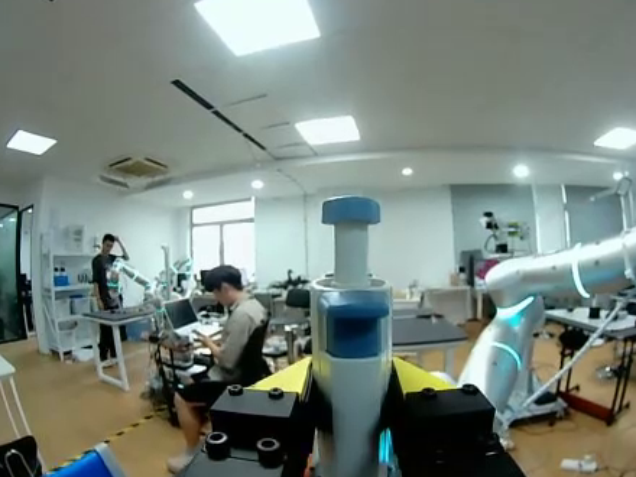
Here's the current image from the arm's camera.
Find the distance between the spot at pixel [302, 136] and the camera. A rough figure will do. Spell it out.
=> Three hundred twenty-five centimetres.
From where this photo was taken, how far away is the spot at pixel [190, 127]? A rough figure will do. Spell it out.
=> Two hundred eighty-four centimetres.
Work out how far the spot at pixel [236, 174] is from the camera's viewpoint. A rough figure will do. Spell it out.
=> Four hundred twenty-five centimetres.
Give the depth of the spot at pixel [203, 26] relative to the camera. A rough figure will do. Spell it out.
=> One hundred forty-five centimetres.
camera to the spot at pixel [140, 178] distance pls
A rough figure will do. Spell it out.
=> Four hundred twenty centimetres.
